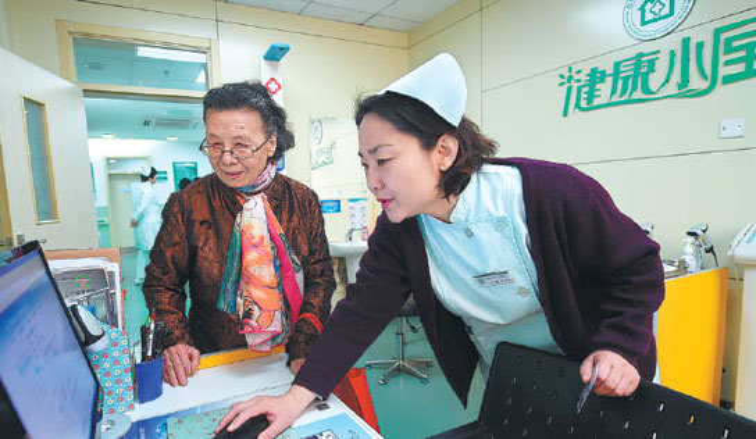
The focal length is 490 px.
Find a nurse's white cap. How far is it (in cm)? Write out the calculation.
Pixel: (435, 86)
Opposite edges: (405, 75), (466, 99)
Apparent size = sqrt((466 - 405)^2 + (99 - 75)^2) = 66 px
Real size ≈ 13.1 cm
Distance from the camera = focal length * real size / apparent size = 490 * 13.1 / 66 = 97.3 cm
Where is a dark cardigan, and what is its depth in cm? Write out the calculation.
Pixel: (567, 267)
Opposite edges: (325, 325), (656, 253)
Apparent size = sqrt((656 - 325)^2 + (325 - 253)^2) = 339 px
Real size ≈ 71.1 cm
Distance from the camera = focal length * real size / apparent size = 490 * 71.1 / 339 = 102.8 cm
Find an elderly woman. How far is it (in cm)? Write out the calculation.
Pixel: (241, 243)
Opposite edges: (232, 346), (257, 82)
Apparent size = sqrt((257 - 232)^2 + (346 - 82)^2) = 265 px
Real size ≈ 73.2 cm
Distance from the camera = focal length * real size / apparent size = 490 * 73.2 / 265 = 135.4 cm
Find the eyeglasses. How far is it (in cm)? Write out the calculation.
Pixel: (234, 152)
Opposite edges: (200, 150), (267, 142)
Apparent size = sqrt((267 - 200)^2 + (150 - 142)^2) = 67 px
Real size ≈ 18.0 cm
Distance from the camera = focal length * real size / apparent size = 490 * 18.0 / 67 = 131.6 cm
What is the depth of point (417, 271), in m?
1.125
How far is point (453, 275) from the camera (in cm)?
110.6
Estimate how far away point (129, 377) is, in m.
1.040
